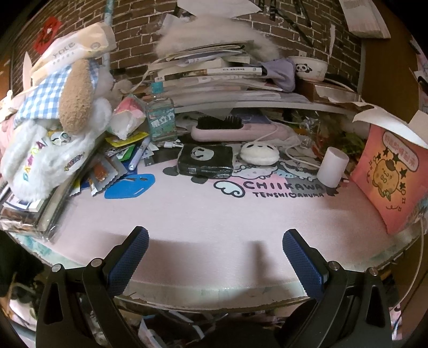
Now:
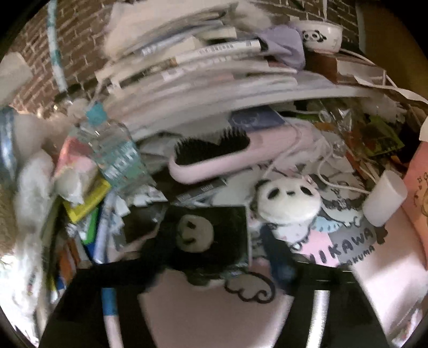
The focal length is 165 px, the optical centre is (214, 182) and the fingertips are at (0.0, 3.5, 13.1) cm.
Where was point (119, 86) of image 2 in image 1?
[164, 79]
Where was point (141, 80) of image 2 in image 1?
[181, 78]
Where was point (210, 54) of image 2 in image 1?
[229, 72]
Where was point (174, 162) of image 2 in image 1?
[195, 127]
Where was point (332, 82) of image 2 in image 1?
[309, 100]
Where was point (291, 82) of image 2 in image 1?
[276, 96]
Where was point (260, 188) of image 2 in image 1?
[243, 145]
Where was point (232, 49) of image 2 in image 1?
[243, 71]
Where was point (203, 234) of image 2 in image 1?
[207, 153]
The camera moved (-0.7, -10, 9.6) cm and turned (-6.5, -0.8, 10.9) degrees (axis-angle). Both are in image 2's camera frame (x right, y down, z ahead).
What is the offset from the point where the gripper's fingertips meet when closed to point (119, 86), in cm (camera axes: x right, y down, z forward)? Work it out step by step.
Same point in image 1: (164, 79)
Lens distortion: too large to triangulate
Depth by eye ≈ 21.4 cm
Right of the camera ≈ -16.2 cm
Down from the camera ≈ -16.5 cm
Offset = (right, down, depth) − fingertips = (-16.2, -16.5, 21.4) − (0.0, 3.5, 13.1) = (-16.2, -20.0, 8.3) cm
Between the fingers? no
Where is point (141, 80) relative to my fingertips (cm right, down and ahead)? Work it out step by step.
Same point in image 1: (181, 78)
Lens distortion: too large to triangulate
Depth by eye ≈ 19.8 cm
Right of the camera ≈ -11.1 cm
Down from the camera ≈ -15.6 cm
Offset = (right, down, depth) − fingertips = (-11.1, -15.6, 19.8) − (0.0, 3.5, 13.1) = (-11.1, -19.1, 6.7) cm
Between the fingers? no
